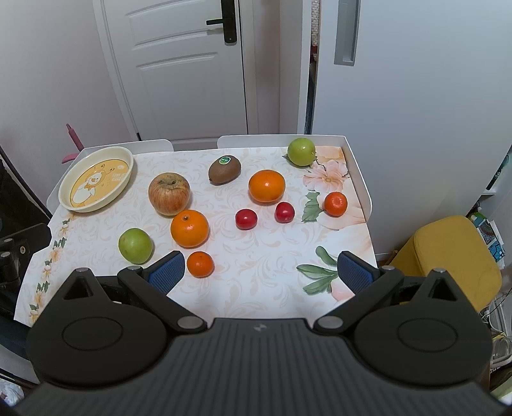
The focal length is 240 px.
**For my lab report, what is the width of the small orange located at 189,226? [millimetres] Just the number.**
57

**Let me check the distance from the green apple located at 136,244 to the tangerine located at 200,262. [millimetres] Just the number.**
100

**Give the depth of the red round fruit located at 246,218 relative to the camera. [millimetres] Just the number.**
355

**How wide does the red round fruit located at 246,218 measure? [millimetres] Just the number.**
33

